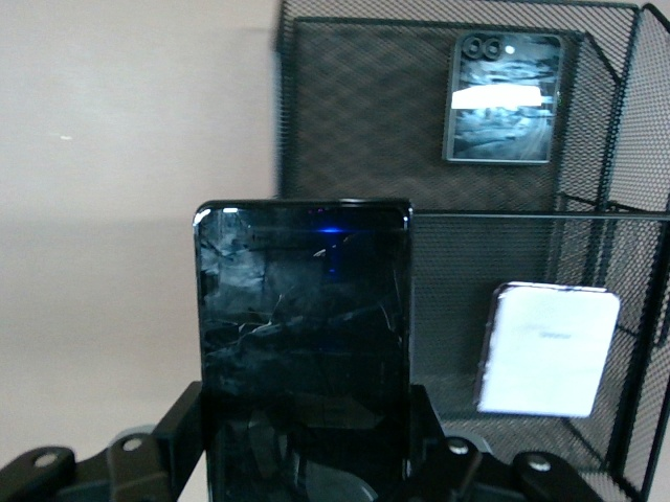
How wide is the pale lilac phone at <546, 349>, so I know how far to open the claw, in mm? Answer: The pale lilac phone at <546, 349>: about 75 mm.
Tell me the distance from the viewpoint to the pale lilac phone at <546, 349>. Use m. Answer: 0.245 m or so.
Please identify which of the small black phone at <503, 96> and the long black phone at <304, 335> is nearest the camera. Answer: The long black phone is nearer the lens.
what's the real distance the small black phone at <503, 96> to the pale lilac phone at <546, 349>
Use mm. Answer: Around 165 mm, point to point.
